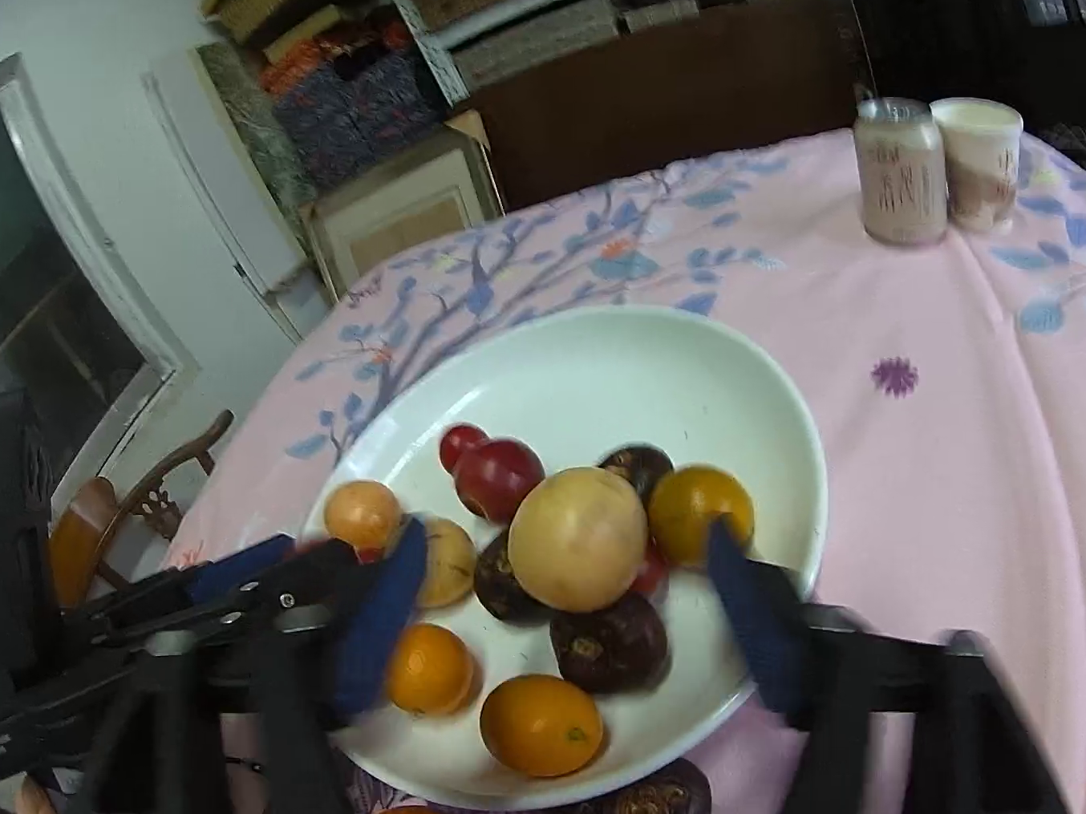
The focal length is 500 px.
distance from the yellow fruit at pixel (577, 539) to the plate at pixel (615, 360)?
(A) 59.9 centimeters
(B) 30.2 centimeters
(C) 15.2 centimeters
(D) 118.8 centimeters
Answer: (C) 15.2 centimeters
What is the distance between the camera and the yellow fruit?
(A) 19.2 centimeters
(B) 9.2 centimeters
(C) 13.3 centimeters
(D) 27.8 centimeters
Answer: (C) 13.3 centimeters
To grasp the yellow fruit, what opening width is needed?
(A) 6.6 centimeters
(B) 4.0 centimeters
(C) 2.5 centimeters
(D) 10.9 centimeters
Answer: (B) 4.0 centimeters
